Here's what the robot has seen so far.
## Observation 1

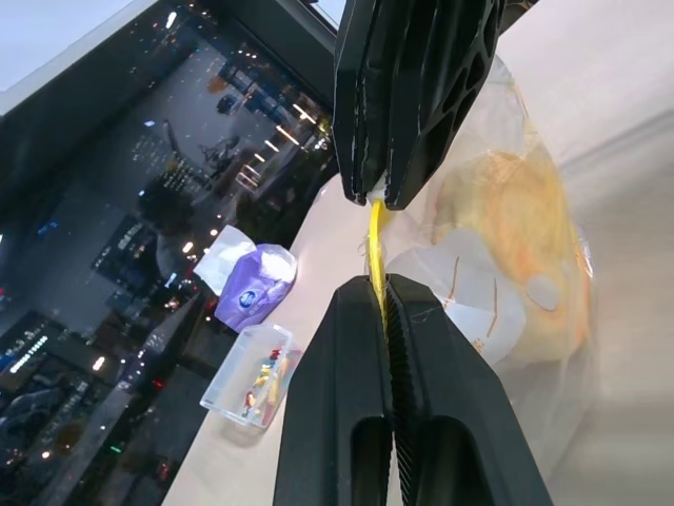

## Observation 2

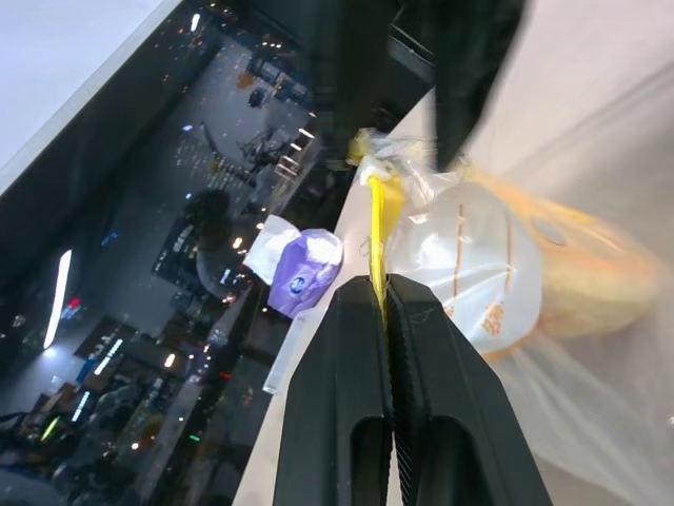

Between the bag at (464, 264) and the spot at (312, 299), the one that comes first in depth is the bag at (464, 264).
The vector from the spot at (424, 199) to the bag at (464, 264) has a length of 2.5 cm.
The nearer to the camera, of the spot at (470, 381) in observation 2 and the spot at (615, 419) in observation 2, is the spot at (470, 381) in observation 2.
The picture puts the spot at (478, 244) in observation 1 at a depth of 13.5 cm.
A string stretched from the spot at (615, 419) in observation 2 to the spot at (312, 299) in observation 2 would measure 45.3 cm.
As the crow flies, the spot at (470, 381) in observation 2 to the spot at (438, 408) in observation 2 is 0.8 cm.
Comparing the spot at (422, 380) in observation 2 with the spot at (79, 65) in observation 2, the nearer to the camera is the spot at (422, 380) in observation 2.
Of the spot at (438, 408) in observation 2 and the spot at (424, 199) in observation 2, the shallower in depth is the spot at (438, 408) in observation 2.
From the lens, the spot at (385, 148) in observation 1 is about 9.3 cm away.
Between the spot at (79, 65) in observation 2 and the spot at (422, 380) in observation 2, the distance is 96.6 cm.
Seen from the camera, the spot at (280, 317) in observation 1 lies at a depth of 54.3 cm.
